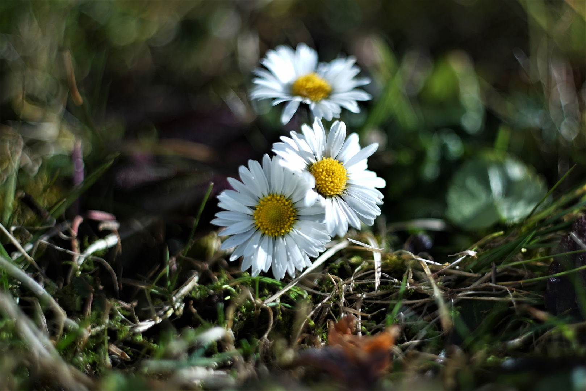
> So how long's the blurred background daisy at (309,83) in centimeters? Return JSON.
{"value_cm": 2.5}
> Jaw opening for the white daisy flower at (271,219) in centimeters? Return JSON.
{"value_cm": 2.2}
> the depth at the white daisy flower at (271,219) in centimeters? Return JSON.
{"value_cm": 9.7}
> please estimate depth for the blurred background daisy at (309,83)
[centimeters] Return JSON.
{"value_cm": 11.1}
